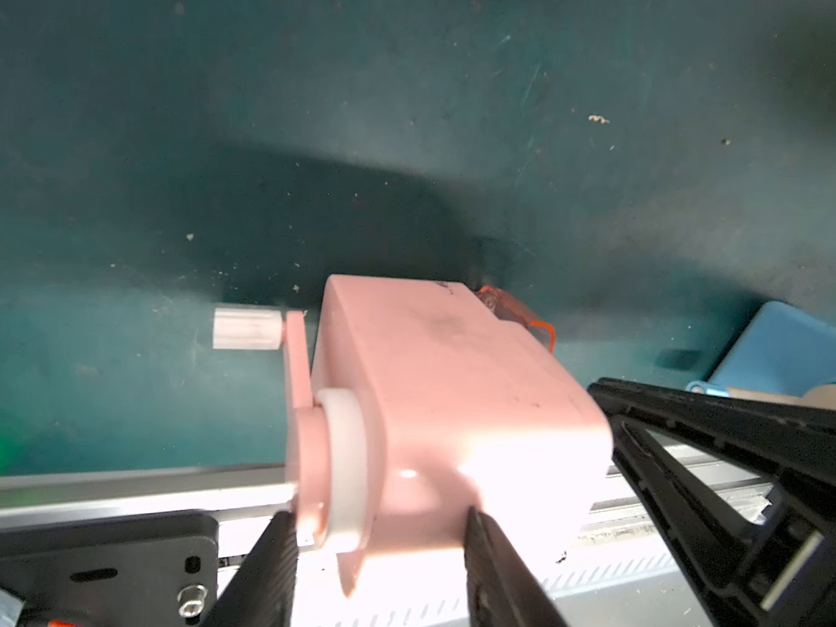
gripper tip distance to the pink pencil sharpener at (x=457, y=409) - 33 millimeters
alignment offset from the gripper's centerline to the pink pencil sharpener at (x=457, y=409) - 16 millimeters right and 28 millimeters up
